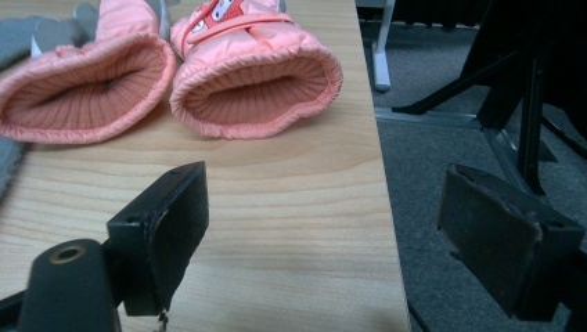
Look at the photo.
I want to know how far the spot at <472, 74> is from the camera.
Its depth is about 43in.
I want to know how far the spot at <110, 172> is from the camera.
Its depth is about 7in.
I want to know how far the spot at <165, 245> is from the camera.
Its depth is about 3in.
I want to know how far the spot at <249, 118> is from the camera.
Its depth is about 7in.
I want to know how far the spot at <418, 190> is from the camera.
Its depth is about 38in.
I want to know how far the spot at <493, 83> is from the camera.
Its depth is about 45in.
